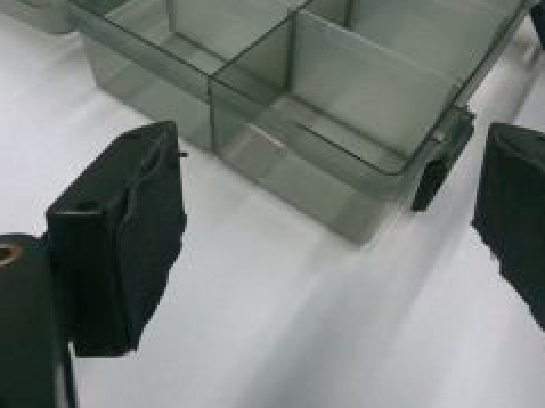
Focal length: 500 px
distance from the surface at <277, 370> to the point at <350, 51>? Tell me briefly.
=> Best guess: 10.8 centimetres.
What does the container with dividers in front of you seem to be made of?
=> It seems to be made of see-through tinted plastic.
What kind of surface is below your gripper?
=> It is a plain, smooth white surface.
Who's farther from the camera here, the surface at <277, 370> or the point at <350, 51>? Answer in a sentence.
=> The point at <350, 51> lies farther out.
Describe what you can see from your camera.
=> A translucent grey-green box divided into compartments sits on a white surface, and the compartments in view look empty. My two dark gripper fingers are at the left and right, with ragged dark padding on their inner faces. Part of another similar translucent item shows at the top left corner.
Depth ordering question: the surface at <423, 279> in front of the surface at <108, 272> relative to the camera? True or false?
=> False.
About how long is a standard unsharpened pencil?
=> About 19 centimetres
